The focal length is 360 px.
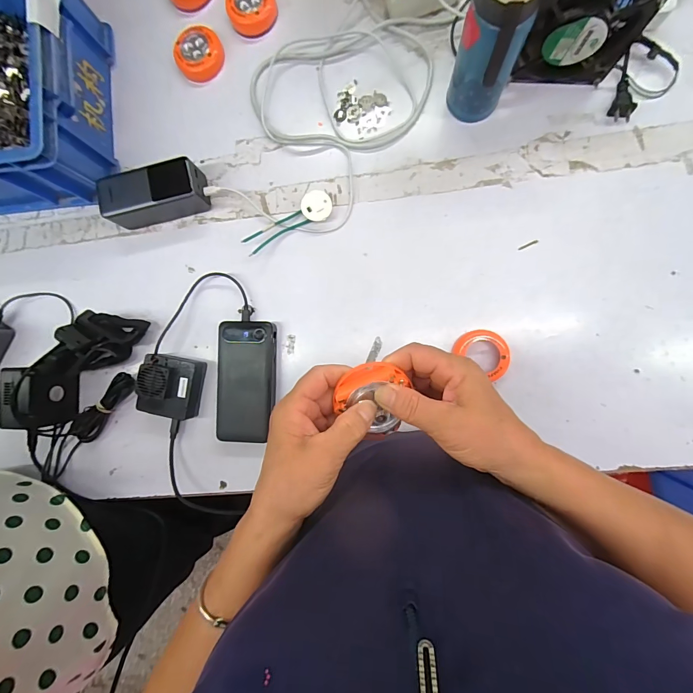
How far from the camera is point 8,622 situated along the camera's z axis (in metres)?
0.342

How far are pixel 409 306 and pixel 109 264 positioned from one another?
43.1cm

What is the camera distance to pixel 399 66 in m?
0.476

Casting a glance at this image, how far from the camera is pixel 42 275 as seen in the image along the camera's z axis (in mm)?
533

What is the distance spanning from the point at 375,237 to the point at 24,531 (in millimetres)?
531

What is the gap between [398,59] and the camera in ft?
1.562

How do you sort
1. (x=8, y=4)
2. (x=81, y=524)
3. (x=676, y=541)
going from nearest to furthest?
(x=676, y=541) < (x=81, y=524) < (x=8, y=4)

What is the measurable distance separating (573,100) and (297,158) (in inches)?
14.18

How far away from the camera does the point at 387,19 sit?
47.8 centimetres

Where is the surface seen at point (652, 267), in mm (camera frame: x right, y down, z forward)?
(372, -96, 435)

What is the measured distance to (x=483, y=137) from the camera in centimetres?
46.6

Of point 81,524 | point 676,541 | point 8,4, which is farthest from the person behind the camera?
point 8,4

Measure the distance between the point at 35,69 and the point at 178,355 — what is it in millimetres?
356

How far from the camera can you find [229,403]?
0.465m

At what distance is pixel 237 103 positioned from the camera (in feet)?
1.652

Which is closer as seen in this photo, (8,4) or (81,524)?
(81,524)

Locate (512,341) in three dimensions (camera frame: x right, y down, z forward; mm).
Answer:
(210, -7, 456)

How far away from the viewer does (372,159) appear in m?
0.477

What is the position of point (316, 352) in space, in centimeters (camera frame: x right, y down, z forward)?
(-4.0, 0.8, 48.2)

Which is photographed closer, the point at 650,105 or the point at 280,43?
the point at 650,105

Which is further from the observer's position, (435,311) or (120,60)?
(120,60)

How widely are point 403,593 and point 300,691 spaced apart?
0.069 metres
